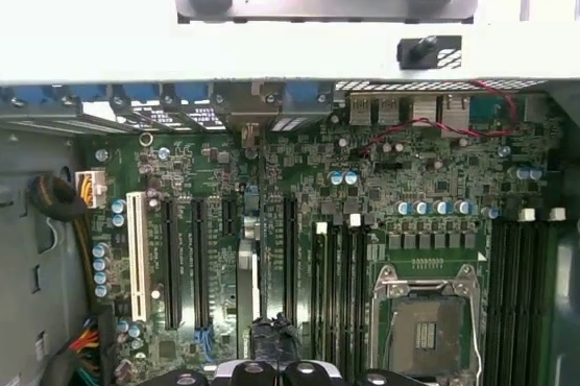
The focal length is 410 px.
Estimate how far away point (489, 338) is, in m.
0.287
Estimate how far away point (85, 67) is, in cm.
12.4
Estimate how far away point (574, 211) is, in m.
0.269
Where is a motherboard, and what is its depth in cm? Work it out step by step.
Location: (346, 231)
Edges: (93, 239), (500, 248)
Apparent size = √((500 - 93)² + (248 - 239)²) = 407 px
Real size ≈ 28.0 cm
Depth = focal length × real size / apparent size = 410 × 28.0 / 407 = 28.2 cm
